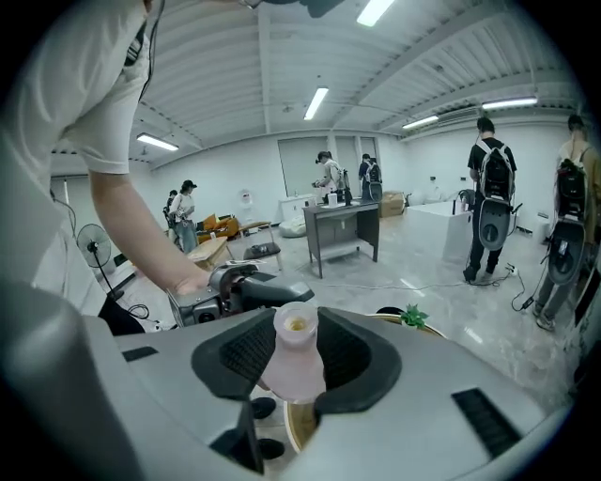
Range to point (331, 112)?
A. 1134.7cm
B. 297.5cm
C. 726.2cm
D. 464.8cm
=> B
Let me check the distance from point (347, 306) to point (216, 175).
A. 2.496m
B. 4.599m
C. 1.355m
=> B
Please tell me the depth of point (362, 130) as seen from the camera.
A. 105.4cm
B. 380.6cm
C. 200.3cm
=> B
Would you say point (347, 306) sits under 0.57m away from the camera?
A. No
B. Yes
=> A
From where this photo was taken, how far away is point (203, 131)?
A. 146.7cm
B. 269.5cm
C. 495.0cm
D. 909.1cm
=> B
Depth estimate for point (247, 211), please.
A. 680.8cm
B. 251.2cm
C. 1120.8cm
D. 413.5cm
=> D
